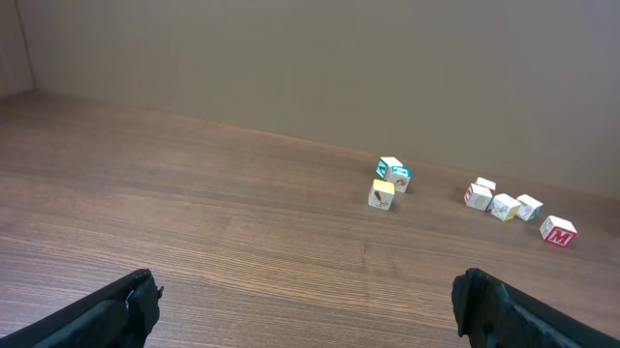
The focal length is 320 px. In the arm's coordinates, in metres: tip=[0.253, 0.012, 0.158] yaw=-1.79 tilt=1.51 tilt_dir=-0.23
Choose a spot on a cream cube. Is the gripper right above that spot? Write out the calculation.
Cream cube: at (382, 189)
Going straight down, the gripper lands: below the image
Gap right in the image ~ 0.132 m
Gap up in the image ~ 0.318 m
Image right, in the arm's axes = (cos(yaw), sin(yaw)) = (cos(-1.79), sin(-1.79)) = (-0.217, -0.976)
Image up, in the arm's axes = (-sin(yaw), cos(yaw)) = (0.976, -0.217)
Move = gap right * image right + gap up * image up = 0.132 * (-0.217, -0.976) + 0.318 * (0.976, -0.217) = (0.282, -0.198) m
Goal = tip + move = (0.253, 0.012) + (0.282, -0.198) = (0.535, -0.186) m
Distance to move = sqrt(0.282**2 + (-0.198)**2) = 0.345 m
Lined up (within 0.02 m)? 0.345 >= 0.02, so no
